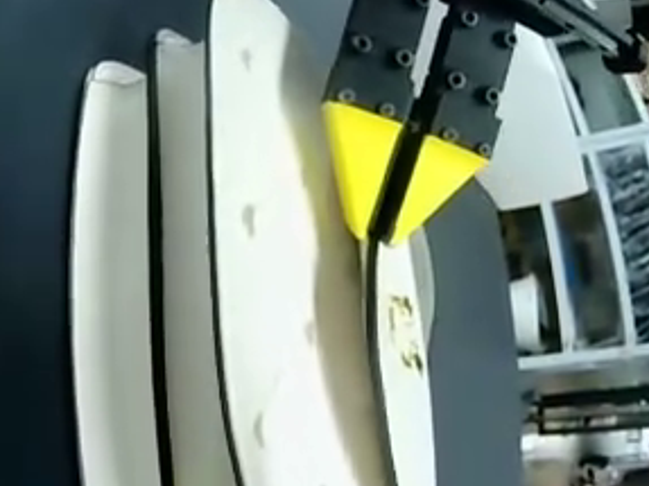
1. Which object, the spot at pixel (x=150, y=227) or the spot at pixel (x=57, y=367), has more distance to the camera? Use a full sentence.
When the spot at pixel (x=150, y=227) and the spot at pixel (x=57, y=367) are compared by camera distance, the farther is the spot at pixel (x=150, y=227).
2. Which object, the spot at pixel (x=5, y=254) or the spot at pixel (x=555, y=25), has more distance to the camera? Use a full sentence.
When the spot at pixel (x=5, y=254) and the spot at pixel (x=555, y=25) are compared by camera distance, the farther is the spot at pixel (x=555, y=25).
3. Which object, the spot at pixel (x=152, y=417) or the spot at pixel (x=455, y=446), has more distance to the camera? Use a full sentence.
When the spot at pixel (x=152, y=417) and the spot at pixel (x=455, y=446) are compared by camera distance, the farther is the spot at pixel (x=455, y=446).
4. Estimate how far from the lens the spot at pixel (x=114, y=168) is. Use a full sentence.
The camera sees the spot at pixel (x=114, y=168) at a depth of 5.6 inches.
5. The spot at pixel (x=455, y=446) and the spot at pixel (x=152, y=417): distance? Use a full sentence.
The distance from the spot at pixel (x=455, y=446) to the spot at pixel (x=152, y=417) is 11.8 inches.
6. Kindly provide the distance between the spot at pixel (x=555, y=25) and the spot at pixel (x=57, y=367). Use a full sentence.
The segment joining the spot at pixel (x=555, y=25) and the spot at pixel (x=57, y=367) has a length of 7.3 inches.
